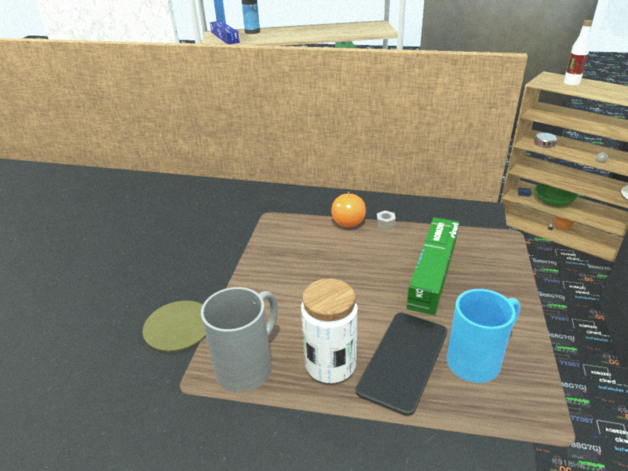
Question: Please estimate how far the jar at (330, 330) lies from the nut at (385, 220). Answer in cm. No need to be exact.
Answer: 37 centimetres

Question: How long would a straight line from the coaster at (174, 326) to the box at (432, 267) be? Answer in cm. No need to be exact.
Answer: 39 centimetres

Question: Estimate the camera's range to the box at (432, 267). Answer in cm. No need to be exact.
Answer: 76 centimetres

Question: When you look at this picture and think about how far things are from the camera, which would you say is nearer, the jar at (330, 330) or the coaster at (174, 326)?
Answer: the jar

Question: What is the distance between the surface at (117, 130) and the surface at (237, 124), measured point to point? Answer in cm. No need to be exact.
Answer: 33 centimetres

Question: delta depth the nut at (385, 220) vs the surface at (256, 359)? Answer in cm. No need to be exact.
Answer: 30 centimetres

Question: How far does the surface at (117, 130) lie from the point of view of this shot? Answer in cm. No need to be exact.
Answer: 128 centimetres

